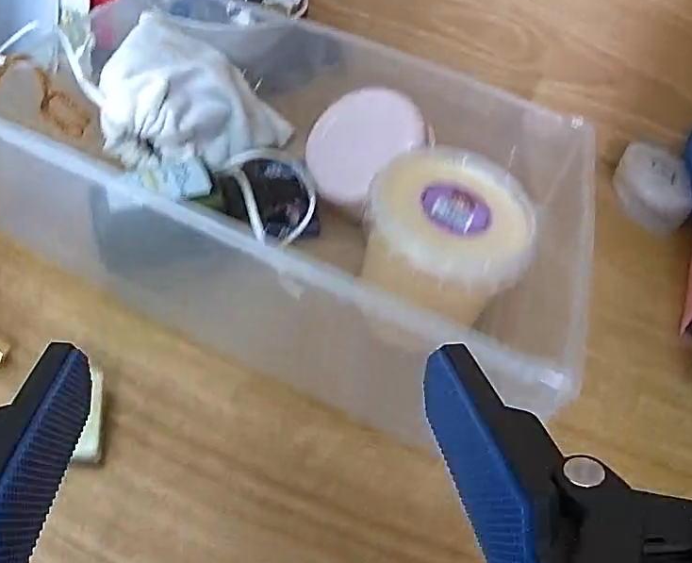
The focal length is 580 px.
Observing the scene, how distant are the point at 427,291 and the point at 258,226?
0.08 m

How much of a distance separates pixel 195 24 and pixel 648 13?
293mm

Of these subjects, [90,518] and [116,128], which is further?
[116,128]

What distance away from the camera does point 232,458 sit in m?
0.20

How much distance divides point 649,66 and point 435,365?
33.7 centimetres

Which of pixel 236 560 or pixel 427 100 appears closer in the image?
pixel 236 560

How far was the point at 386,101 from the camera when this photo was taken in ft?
0.88

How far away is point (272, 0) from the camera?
0.33 meters

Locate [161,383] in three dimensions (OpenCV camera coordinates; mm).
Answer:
(-71, 41, 218)

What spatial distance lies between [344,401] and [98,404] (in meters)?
0.09

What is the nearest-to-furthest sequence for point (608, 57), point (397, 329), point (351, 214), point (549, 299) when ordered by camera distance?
point (397, 329) → point (549, 299) → point (351, 214) → point (608, 57)

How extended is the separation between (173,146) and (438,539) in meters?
0.20

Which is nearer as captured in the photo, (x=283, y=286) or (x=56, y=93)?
(x=283, y=286)

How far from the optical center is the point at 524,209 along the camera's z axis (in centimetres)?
22.3

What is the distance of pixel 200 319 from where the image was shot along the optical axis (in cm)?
21.9

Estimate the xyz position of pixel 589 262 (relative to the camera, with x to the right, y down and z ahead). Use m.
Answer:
(0.088, -0.005, 0.198)

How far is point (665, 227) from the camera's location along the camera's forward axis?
35.4cm

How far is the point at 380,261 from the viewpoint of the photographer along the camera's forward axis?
0.700 feet

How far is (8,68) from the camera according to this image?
207 mm

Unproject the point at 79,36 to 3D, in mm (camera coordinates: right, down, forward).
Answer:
(-130, -120, 248)

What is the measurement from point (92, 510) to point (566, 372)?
16.0 cm

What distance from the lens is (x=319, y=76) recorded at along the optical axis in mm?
300

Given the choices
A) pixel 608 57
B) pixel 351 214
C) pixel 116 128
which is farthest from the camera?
pixel 608 57
